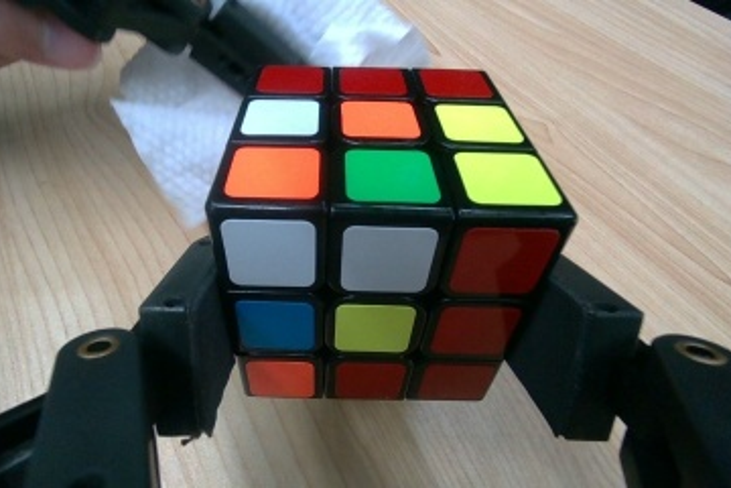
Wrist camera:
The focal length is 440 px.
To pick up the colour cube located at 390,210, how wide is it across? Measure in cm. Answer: 5.2
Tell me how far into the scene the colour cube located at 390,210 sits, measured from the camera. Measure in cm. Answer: 6.1
